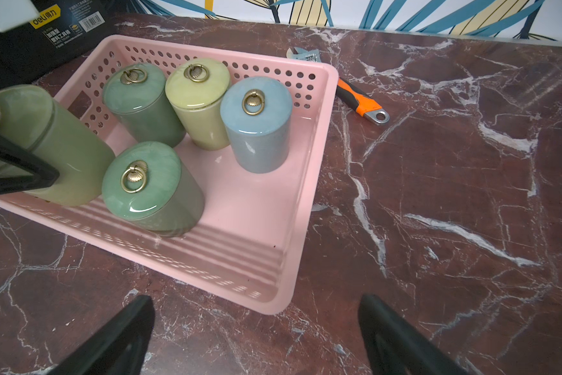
In the gripper frame, how far must I translate up or down so I'm aligned with the olive-green tea canister at (199, 83)?
A. up by 7.1 cm B. down by 7.1 cm
Answer:
A
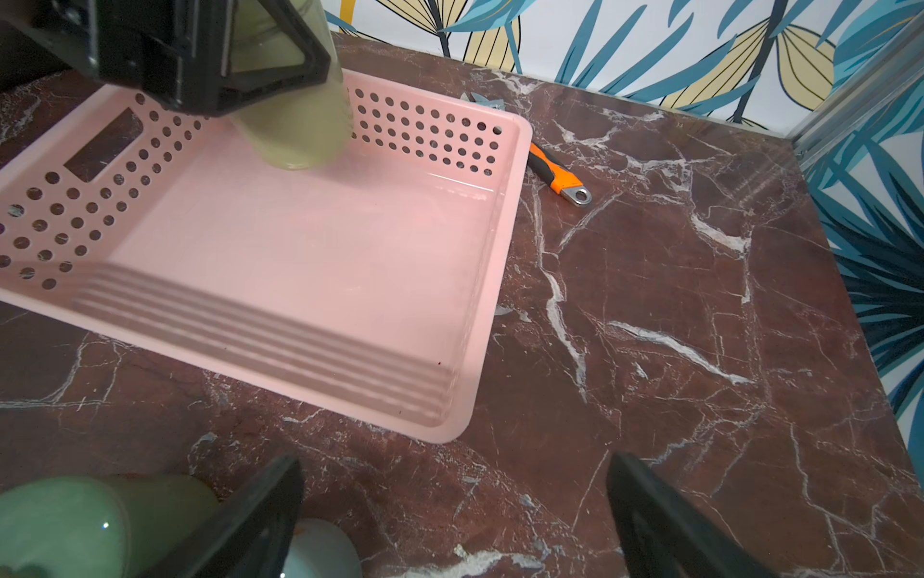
In the gripper frame, how far must I translate up or down so I'm aligned with the orange-handled wrench at (544, 163)?
A. up by 3.9 cm B. down by 3.9 cm
Answer:
A
